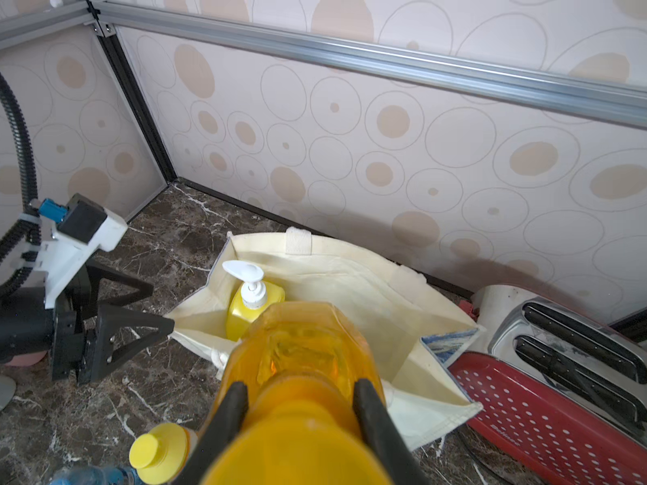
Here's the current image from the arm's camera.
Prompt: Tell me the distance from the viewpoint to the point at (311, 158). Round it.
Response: 63 cm.

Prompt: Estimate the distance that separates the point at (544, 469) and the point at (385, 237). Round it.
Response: 47 cm.

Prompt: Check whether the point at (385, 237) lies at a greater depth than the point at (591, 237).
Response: Yes.

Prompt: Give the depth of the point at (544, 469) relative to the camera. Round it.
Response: 46 cm.

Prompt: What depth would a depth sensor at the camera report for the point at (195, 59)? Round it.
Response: 56 cm.

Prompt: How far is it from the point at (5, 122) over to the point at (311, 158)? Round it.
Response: 61 cm.

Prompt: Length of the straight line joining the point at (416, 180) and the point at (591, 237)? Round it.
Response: 30 cm.

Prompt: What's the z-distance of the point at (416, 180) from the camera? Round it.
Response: 57 cm.

